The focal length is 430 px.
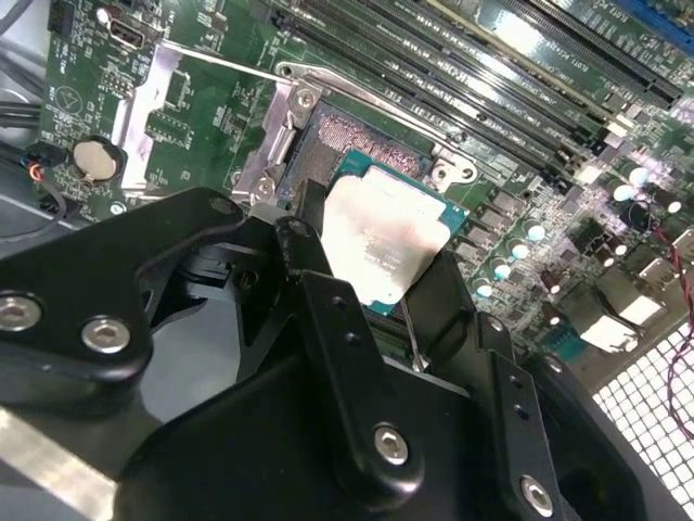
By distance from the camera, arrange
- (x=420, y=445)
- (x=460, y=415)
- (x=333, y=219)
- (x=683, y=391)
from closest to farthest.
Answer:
(x=420, y=445) → (x=460, y=415) → (x=333, y=219) → (x=683, y=391)

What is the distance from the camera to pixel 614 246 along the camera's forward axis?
21.0 cm

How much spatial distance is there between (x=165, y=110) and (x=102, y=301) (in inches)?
6.25

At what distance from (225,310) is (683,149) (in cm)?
23.6

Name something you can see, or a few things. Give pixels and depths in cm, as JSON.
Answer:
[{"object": "cpu", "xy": [385, 243], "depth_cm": 14.5}]

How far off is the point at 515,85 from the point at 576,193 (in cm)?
5.4

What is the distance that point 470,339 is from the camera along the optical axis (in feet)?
0.372

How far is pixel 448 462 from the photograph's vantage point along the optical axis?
73 mm

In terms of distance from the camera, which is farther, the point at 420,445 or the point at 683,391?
the point at 683,391

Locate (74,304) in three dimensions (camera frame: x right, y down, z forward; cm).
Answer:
(-4.0, 0.7, 6.2)

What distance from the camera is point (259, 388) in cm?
7.0

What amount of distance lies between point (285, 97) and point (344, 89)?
0.084 ft

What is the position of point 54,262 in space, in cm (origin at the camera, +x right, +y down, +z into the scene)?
(-4.6, 0.1, 6.7)

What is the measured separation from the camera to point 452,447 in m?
0.076

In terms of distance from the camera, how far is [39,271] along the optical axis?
64mm

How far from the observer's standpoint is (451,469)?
0.072 m

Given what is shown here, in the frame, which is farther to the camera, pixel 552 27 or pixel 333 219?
pixel 552 27

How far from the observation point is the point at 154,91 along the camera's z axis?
146 millimetres
